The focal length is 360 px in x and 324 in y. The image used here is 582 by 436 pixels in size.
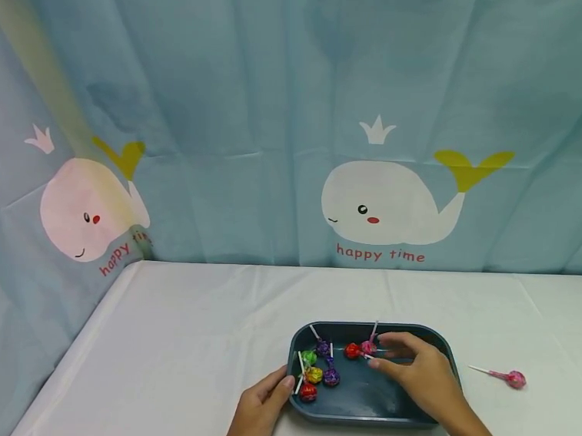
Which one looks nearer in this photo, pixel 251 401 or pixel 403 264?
pixel 251 401

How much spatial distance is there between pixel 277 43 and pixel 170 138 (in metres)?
0.241

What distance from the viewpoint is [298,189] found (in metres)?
0.651

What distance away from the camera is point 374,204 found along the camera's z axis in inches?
25.68

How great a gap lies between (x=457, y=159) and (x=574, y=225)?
1.019 ft

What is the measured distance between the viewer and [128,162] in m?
0.645

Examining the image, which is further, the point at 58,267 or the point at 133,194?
the point at 133,194

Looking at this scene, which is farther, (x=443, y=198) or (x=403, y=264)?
(x=403, y=264)

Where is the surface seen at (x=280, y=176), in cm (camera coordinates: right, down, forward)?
(-1.8, -8.1, 63.8)

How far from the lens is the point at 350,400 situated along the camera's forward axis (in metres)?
0.532

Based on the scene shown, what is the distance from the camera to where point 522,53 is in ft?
1.497

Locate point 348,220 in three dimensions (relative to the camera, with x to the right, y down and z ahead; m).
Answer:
(0.112, 0.006, 0.693)

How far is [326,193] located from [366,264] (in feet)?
0.684

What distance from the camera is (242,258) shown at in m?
0.791

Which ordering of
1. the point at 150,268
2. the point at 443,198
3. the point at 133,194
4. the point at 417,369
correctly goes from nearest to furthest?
the point at 417,369 < the point at 443,198 < the point at 133,194 < the point at 150,268

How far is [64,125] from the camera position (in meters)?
0.638

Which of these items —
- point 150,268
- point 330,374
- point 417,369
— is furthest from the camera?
point 150,268

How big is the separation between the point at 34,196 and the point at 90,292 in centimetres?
23.5

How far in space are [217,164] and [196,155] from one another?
3.7 cm

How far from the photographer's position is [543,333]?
608mm

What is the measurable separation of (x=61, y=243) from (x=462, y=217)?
0.712 metres

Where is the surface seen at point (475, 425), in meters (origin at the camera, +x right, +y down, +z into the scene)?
(0.211, 0.264, 0.387)

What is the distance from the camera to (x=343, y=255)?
0.762m
